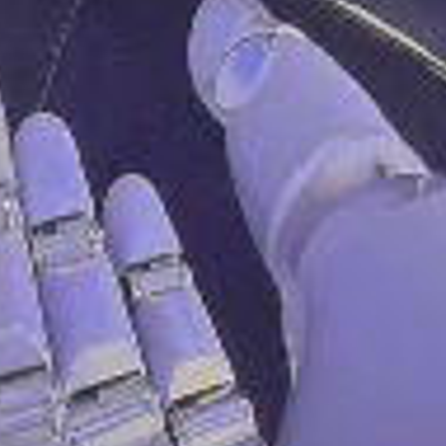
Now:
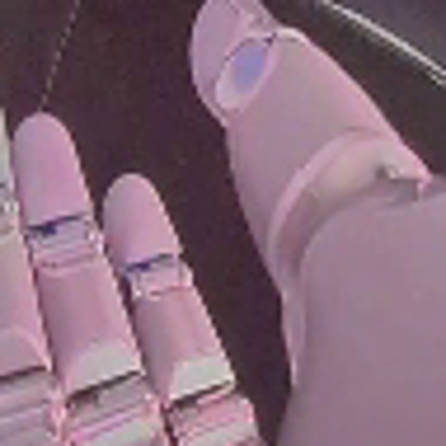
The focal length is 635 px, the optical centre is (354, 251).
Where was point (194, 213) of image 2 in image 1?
[194, 212]
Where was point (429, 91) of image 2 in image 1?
[430, 86]
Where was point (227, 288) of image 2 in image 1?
[227, 287]
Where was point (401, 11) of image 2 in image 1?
[401, 5]
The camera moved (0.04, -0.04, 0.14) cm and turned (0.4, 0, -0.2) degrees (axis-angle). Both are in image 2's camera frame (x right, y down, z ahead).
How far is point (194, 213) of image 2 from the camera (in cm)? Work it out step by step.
Match in image 1: (194, 212)
Lens distortion: too large to triangulate
Depth ≈ 78.2 cm
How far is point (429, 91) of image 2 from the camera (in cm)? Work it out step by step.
Match in image 1: (430, 86)
Lens distortion: too large to triangulate
Depth ≈ 104.1 cm
